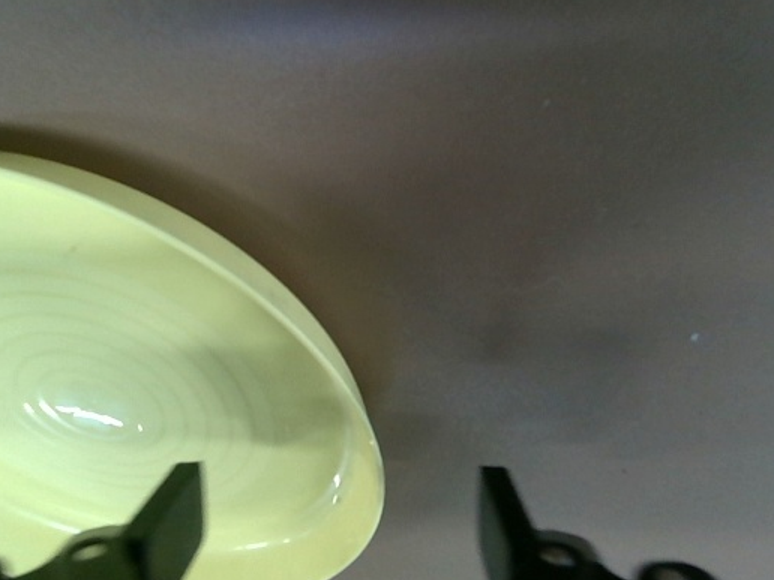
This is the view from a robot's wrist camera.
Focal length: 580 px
[INFO] the yellow plate at (80, 396) from fingertips, gripper axes: left by 7.9 cm / up by 2.3 cm / forward by 1.2 cm
